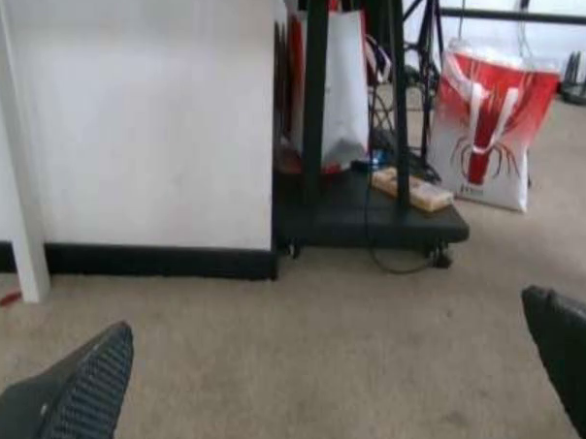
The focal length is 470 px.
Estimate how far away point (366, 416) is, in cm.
65.0
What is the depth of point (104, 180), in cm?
84.3
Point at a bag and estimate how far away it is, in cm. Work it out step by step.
Position in the image: (494, 96)
Opposite edges: (435, 113), (532, 138)
Span in pixels = sqrt((532 - 435)**2 + (138 - 113)**2) = 100 px
True span ~ 24.9 cm
Depth = focal length * true span / span in pixels = 470 * 24.9 / 100 = 117.0 cm
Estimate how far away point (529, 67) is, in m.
1.190
